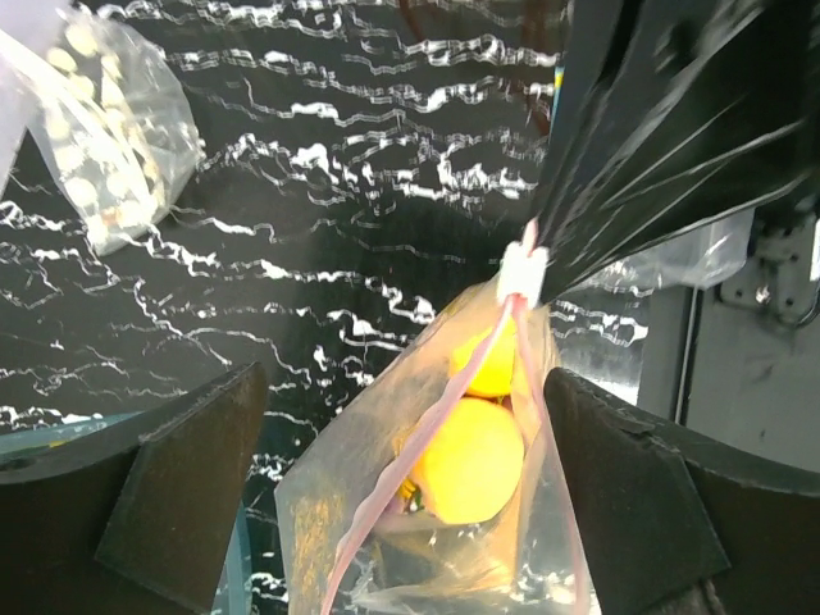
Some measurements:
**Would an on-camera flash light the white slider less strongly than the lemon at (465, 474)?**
no

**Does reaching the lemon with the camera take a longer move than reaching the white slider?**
yes

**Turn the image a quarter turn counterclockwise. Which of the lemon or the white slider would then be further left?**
the white slider

